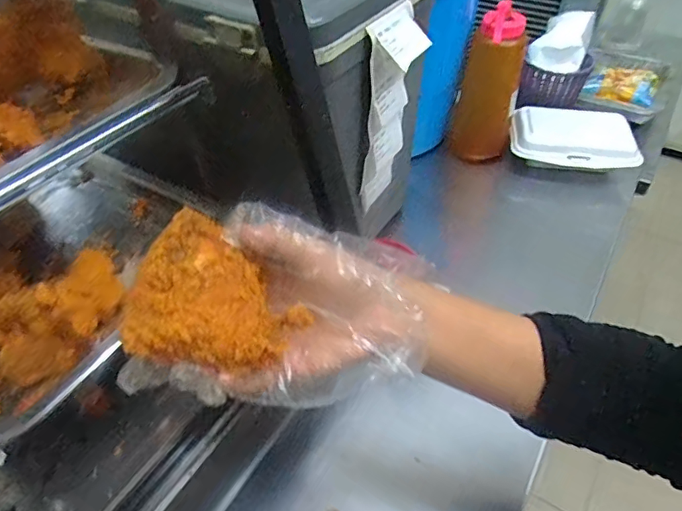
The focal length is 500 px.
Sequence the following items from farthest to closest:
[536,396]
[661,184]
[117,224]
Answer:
[661,184], [117,224], [536,396]

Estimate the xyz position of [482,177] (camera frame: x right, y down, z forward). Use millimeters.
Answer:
(236, -131, 835)

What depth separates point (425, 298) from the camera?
12.45 inches

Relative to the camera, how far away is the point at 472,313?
32.3 cm

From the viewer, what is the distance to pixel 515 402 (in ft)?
1.059

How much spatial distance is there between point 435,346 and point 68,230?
364 mm

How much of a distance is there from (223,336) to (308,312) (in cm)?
5.0

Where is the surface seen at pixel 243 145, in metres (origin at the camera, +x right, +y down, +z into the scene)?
(-0.091, -0.102, 0.464)

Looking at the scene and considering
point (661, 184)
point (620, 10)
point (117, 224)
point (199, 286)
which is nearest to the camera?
point (199, 286)

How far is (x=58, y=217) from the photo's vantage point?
482 millimetres

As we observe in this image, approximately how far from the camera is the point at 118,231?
46.9cm

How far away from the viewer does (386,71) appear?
1.522ft

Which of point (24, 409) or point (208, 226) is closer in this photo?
point (208, 226)

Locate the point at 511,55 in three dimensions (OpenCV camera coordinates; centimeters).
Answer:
(23.3, -27.4, 68.4)

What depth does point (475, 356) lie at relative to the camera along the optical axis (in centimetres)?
31.5

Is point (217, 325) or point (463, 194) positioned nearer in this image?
point (217, 325)

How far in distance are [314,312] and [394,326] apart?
0.048 metres

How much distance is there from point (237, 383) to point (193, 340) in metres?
0.039

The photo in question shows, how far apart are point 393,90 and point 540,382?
0.309 meters

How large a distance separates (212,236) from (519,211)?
0.709 meters

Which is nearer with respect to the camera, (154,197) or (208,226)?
(208,226)

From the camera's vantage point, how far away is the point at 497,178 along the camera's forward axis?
0.830 metres

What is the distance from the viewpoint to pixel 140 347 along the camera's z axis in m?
0.268
